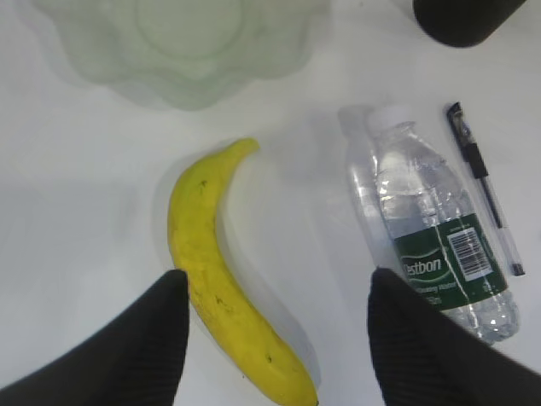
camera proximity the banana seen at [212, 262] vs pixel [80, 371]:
pixel [80, 371]
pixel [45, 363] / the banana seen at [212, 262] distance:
13.2 centimetres
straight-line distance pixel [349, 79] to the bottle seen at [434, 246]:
15.9 centimetres
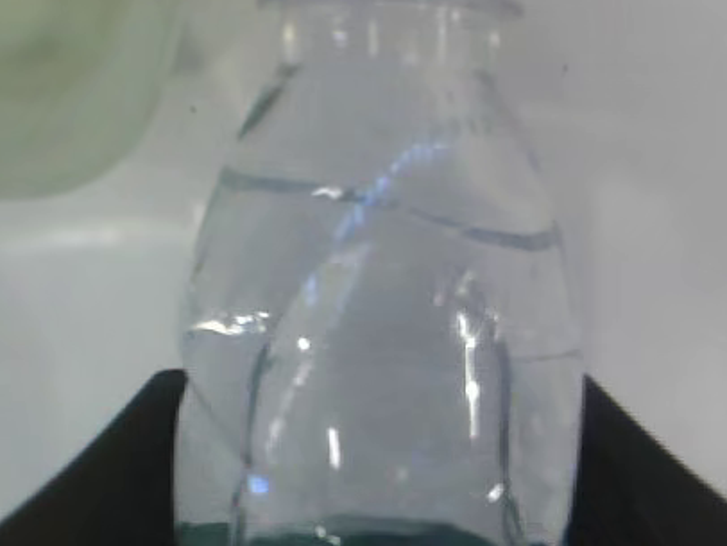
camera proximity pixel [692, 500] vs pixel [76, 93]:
pixel [692, 500]
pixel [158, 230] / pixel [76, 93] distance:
4.0 centimetres
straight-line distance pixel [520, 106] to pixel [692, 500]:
14.6 centimetres
